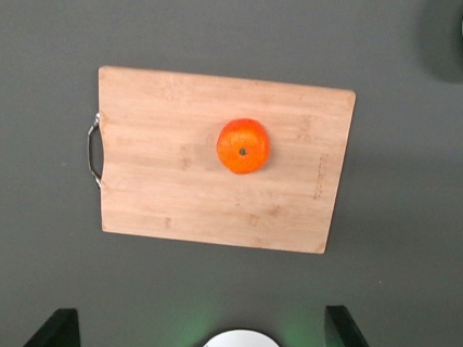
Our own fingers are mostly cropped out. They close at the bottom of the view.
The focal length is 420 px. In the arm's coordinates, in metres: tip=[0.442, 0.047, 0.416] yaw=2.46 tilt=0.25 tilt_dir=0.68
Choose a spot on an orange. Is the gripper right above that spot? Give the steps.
Orange: at (242, 142)
Going straight down, the gripper lands at: (237, 125)
Gap right in the image ≈ 0.007 m
Gap up in the image ≈ -0.016 m
Image right, in the arm's axes = (cos(yaw), sin(yaw)) = (cos(2.46), sin(2.46)) = (-0.777, 0.630)
Image up, in the arm's axes = (-sin(yaw), cos(yaw)) = (-0.630, -0.777)
Move = gap right * image right + gap up * image up = 0.007 * (-0.777, 0.630) + (-0.016) * (-0.630, -0.777) = (0.005, 0.017) m
New position = tip + move = (0.442, 0.047) + (0.005, 0.017) = (0.447, 0.064) m
Length of the move = sqrt(0.005^2 + 0.017^2) = 0.018 m
Lined up (within 0.02 m)? 0.018 < 0.02, so yes
